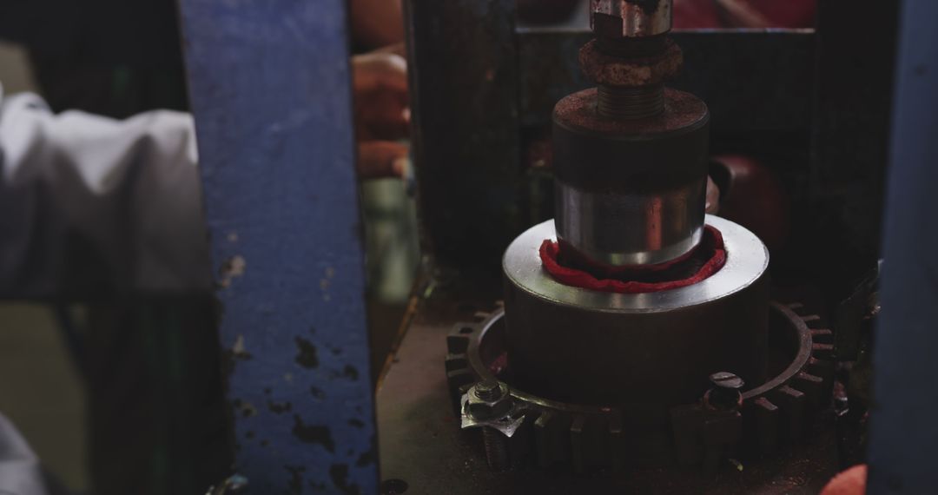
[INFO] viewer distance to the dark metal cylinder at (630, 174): 83.7 centimeters
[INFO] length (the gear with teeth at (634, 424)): 20.7 centimeters
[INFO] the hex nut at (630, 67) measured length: 5.3 centimeters
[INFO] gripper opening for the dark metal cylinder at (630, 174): 8.2 centimeters
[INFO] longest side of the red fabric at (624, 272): 10.0 centimeters
